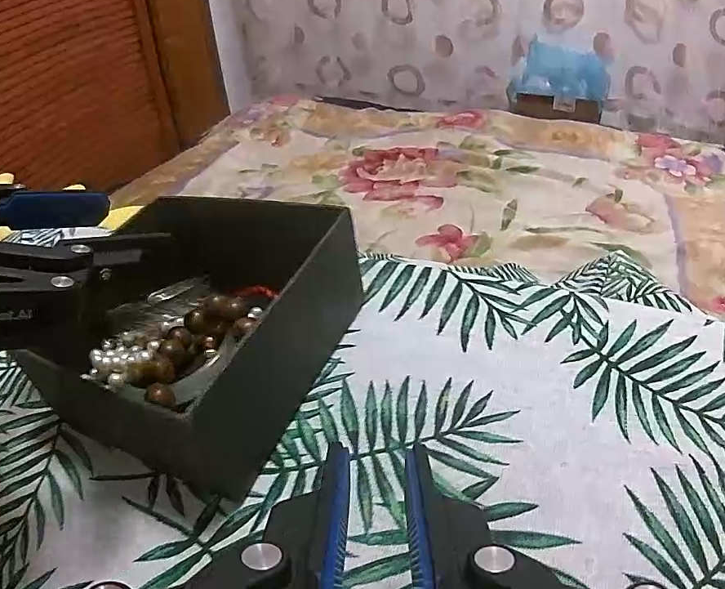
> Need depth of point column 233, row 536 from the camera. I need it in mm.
170
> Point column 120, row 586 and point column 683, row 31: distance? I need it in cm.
204.8
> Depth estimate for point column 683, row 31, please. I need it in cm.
137.2
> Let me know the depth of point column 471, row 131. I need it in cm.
120.0
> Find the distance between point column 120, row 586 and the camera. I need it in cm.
6.5
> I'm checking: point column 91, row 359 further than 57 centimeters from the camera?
No.
